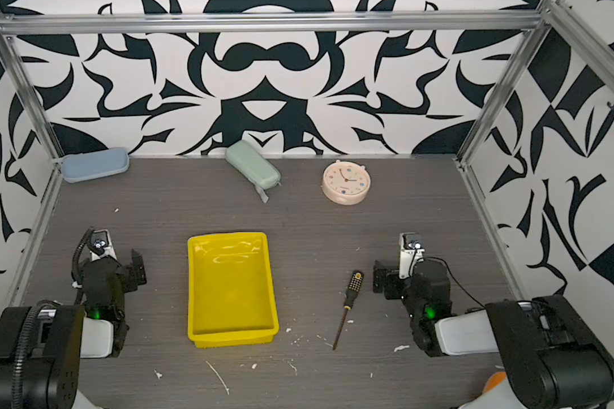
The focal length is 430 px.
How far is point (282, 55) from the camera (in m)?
1.039
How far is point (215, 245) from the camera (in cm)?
103.8
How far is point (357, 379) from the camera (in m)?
0.849
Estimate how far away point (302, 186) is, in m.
1.171
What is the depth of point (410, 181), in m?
1.219
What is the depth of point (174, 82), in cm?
109.8
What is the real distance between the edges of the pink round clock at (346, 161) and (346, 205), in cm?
13.4
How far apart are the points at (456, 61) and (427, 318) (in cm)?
65.9
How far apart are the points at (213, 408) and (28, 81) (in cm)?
88.2
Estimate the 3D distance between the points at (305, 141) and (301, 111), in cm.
10.5
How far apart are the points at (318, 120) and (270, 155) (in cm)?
16.6
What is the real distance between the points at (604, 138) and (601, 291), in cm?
28.1
